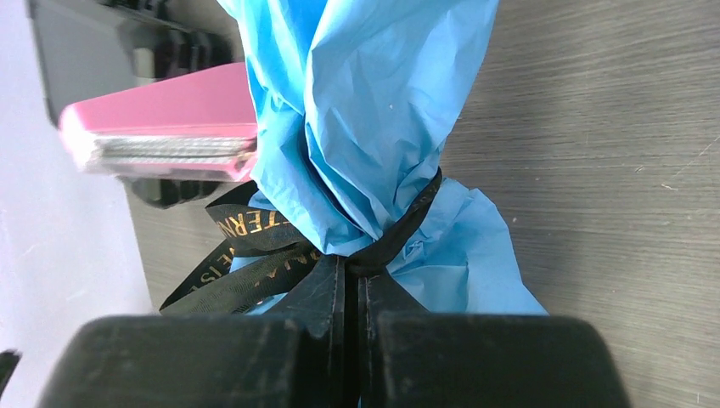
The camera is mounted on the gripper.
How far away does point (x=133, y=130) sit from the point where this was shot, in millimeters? 271
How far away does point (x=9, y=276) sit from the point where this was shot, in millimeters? 648
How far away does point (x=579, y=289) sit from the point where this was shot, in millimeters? 270
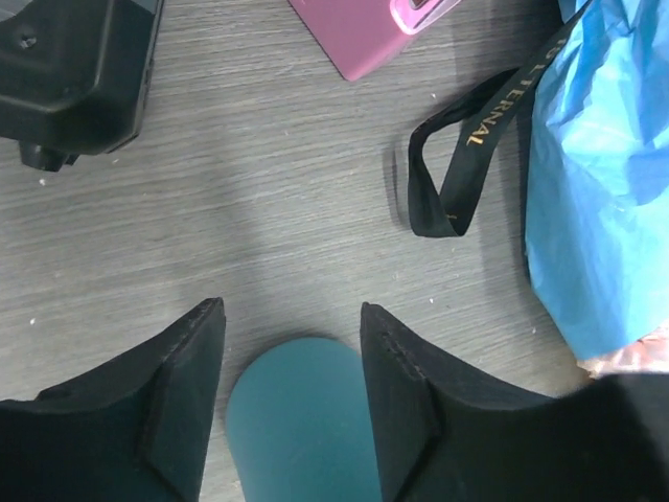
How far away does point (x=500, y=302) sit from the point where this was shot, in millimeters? 332
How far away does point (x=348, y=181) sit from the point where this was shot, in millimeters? 274
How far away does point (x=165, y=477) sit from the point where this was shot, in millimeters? 80
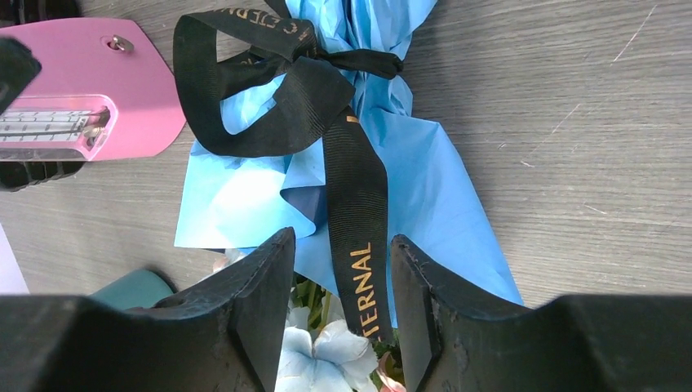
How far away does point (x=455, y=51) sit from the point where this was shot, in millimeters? 216
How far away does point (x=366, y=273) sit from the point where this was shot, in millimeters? 150
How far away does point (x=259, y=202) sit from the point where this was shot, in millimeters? 170
